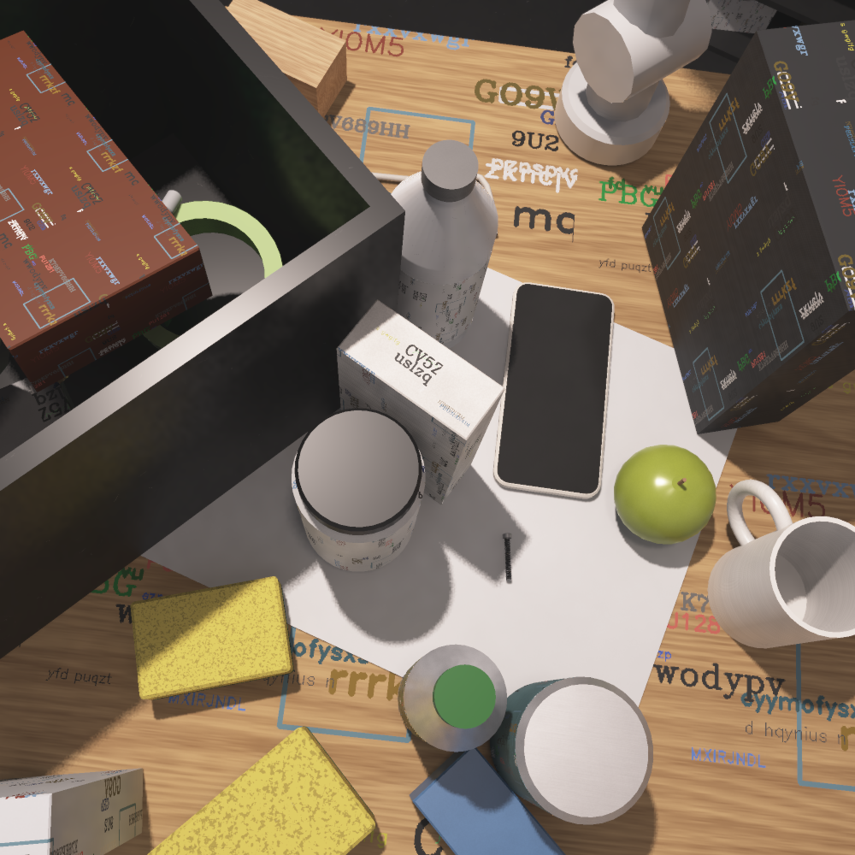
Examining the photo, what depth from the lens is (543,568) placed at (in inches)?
24.49

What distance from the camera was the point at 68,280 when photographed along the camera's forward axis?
421 millimetres

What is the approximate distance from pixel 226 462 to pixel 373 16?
1.269 metres

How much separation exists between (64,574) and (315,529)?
15.4 centimetres

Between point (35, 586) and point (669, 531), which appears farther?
point (669, 531)

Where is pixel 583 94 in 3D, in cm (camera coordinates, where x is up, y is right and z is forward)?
(25.0, 11.7, 69.4)

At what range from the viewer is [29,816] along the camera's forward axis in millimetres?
399

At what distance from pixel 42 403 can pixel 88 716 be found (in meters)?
0.200

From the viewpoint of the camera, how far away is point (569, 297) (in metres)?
0.672

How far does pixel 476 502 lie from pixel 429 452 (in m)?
0.105

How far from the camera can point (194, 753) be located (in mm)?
575

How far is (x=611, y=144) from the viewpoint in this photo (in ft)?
2.256

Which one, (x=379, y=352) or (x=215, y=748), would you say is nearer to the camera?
(x=379, y=352)

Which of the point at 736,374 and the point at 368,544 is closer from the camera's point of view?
the point at 368,544

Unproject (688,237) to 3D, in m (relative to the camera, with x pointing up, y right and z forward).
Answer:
(0.128, 0.175, 0.621)

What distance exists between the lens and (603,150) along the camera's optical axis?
27.45 inches

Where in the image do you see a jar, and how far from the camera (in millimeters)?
(358, 487), 489 millimeters

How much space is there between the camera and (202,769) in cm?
57.3
